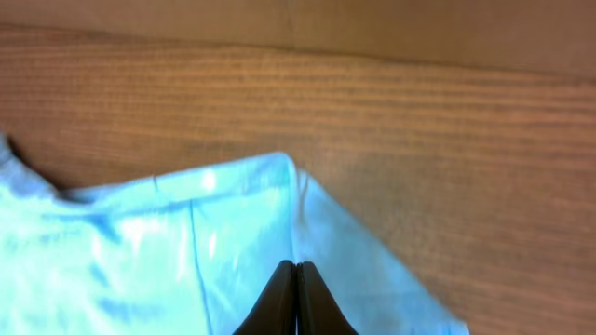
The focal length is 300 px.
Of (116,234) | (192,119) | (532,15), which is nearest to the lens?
(532,15)

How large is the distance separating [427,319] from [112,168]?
0.714 feet

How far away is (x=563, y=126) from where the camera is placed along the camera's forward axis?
18.6 cm

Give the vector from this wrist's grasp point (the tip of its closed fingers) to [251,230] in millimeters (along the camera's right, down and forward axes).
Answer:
(-26, 4, 87)

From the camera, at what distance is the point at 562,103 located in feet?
0.622

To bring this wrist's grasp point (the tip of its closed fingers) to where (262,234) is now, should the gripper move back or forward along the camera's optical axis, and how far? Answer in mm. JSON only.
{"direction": "forward", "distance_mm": 87}

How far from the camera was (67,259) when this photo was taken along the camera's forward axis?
7.32 inches

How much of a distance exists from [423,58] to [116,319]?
0.252 meters

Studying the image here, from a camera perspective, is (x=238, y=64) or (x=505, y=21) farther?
(x=238, y=64)

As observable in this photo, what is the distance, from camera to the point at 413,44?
19.0 cm

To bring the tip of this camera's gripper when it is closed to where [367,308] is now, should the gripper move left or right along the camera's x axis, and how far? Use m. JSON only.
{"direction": "right", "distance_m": 0.040}

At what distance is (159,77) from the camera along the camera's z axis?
0.721 feet

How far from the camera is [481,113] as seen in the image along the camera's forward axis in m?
0.192

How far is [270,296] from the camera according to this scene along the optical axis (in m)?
0.069

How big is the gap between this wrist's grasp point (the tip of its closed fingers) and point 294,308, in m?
0.019

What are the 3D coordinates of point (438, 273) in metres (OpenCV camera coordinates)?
(0.081, 0.061, 0.171)

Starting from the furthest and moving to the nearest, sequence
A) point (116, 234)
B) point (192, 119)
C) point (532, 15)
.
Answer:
point (192, 119), point (116, 234), point (532, 15)

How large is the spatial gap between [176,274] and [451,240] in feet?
0.533

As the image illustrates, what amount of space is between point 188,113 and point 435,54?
170 millimetres

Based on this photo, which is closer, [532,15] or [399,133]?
[532,15]

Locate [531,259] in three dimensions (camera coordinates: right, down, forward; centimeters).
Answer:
(13.3, 5.2, 16.9)

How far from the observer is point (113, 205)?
0.621 ft

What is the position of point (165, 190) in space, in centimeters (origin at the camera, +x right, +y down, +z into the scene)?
(-8.1, 1.5, 18.8)

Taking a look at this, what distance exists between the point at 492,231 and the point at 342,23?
5.95 inches

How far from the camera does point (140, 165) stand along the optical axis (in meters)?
0.203

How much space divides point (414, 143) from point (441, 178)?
2.7 cm

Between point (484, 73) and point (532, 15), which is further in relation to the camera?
point (484, 73)
